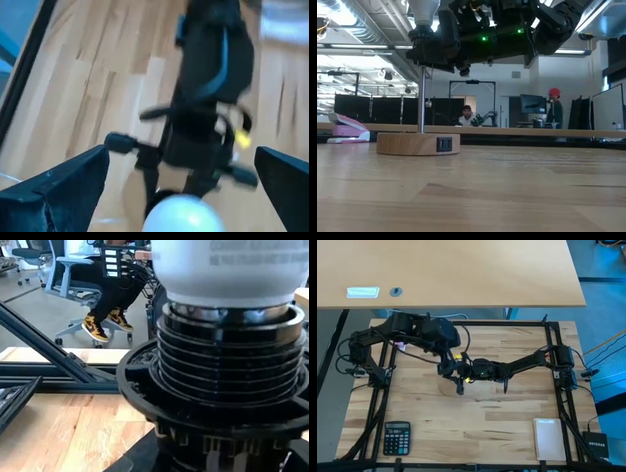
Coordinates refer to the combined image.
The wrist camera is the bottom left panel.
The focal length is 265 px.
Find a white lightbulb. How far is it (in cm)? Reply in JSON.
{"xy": [230, 264], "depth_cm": 5.4}
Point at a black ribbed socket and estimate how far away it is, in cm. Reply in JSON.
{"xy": [226, 355], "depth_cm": 6.0}
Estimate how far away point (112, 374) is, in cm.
38.8
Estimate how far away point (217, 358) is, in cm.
6.1
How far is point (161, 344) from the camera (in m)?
0.068
